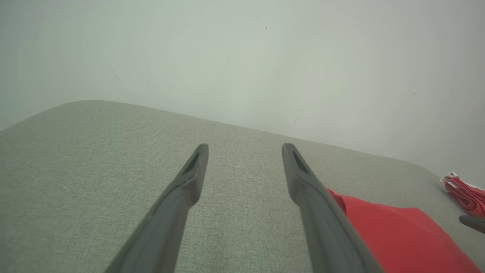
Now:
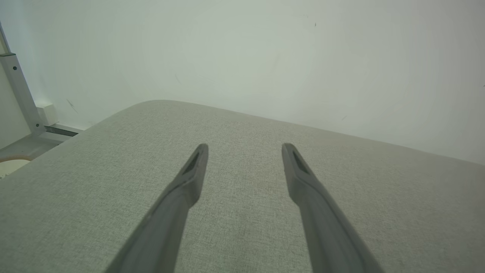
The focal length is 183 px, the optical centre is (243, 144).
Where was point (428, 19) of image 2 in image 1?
[366, 31]
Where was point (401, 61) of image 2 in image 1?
[342, 69]
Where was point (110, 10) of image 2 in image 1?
out of view
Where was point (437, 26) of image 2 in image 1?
[373, 38]
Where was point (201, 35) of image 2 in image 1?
[144, 28]
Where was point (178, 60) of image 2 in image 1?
[117, 55]
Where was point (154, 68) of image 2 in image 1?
[88, 63]
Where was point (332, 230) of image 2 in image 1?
on the gripper
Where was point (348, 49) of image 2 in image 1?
[296, 55]
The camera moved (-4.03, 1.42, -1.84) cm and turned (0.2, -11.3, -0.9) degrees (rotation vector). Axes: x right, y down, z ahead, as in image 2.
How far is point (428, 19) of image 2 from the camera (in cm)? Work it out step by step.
Match in image 1: (366, 31)
Lens distortion: too large to triangulate
Depth ≈ 46.2 cm
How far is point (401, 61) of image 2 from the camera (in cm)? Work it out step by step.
Match in image 1: (342, 69)
Lens distortion: too large to triangulate
Depth ≈ 52.0 cm
